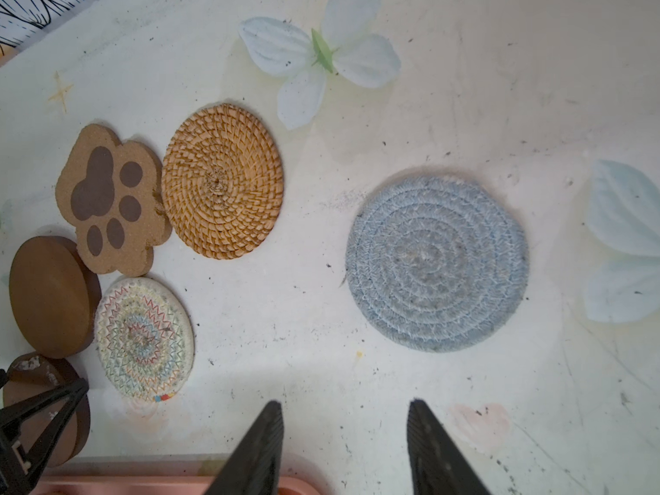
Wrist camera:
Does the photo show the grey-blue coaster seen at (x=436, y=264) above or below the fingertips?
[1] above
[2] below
[1]

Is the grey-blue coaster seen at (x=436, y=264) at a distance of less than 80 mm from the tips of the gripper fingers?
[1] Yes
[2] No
[2]

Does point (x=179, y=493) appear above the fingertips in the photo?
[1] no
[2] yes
[1]

